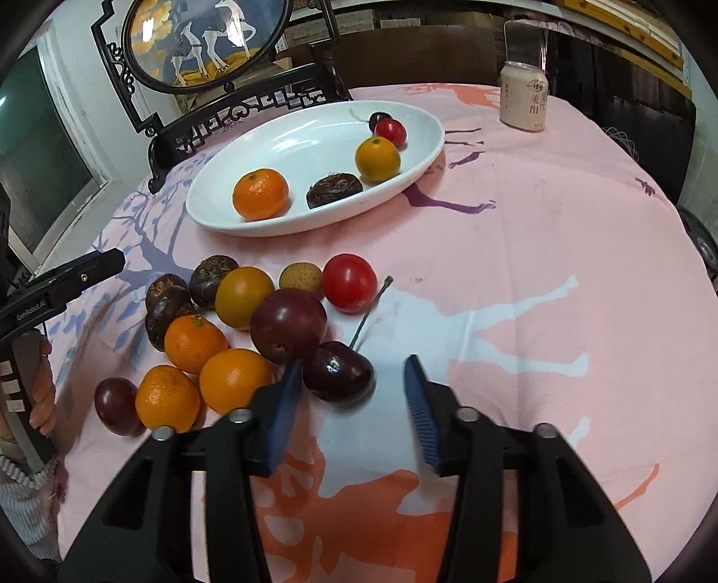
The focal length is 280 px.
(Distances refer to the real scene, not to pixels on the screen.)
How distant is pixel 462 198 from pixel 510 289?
8.7 centimetres

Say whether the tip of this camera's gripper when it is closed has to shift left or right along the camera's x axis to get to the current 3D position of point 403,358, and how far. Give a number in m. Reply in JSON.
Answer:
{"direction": "right", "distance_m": 0.022}

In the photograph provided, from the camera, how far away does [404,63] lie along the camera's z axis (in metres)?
0.77

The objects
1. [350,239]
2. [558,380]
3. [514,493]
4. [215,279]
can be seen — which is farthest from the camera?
[350,239]

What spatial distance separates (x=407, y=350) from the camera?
0.13m

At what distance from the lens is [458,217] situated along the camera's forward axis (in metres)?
0.18

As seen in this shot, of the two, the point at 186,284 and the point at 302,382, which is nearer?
the point at 302,382

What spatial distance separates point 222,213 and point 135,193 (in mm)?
392

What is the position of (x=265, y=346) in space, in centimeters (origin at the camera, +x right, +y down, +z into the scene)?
(-4.2, 2.5, 12.3)

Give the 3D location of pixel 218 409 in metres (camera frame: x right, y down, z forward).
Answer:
(-0.065, 0.055, 0.112)

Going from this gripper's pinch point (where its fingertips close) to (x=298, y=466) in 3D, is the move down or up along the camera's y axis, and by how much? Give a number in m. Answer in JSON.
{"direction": "down", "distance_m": 0.043}

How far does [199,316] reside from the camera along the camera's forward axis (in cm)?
13.9

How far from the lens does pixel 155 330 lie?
13.8cm

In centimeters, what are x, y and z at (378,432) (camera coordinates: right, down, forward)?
(1.0, 6.2, 11.2)

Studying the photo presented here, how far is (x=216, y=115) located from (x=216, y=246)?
343mm

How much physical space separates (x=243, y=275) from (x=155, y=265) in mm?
166

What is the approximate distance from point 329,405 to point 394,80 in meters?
1.14

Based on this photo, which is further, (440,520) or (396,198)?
(396,198)

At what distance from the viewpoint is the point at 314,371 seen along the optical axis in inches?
4.45

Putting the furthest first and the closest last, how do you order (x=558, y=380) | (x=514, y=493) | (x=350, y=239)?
1. (x=350, y=239)
2. (x=558, y=380)
3. (x=514, y=493)

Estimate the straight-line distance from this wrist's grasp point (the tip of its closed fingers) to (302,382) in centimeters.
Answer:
2.8

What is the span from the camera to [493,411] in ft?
0.34

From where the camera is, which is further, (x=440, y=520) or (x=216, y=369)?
(x=216, y=369)

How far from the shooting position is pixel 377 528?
0.275ft

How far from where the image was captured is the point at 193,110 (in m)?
0.35

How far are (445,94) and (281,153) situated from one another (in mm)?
310

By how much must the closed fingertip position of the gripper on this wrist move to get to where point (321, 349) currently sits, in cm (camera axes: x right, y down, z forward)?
(-1.5, -1.2, -1.2)
